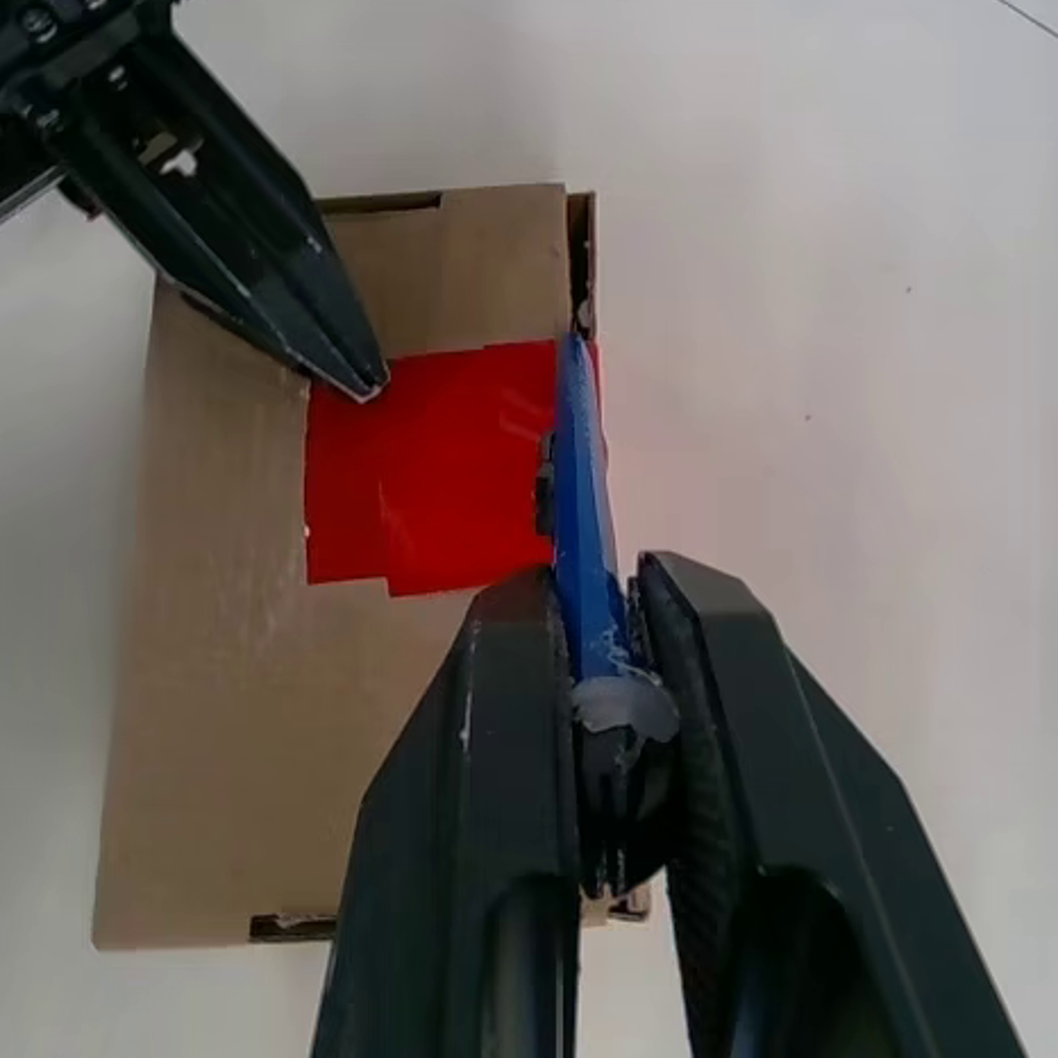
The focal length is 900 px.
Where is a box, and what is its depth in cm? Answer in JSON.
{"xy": [271, 684], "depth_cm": 15.3}
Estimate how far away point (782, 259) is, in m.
0.246
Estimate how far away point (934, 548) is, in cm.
22.0
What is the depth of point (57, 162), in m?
0.170
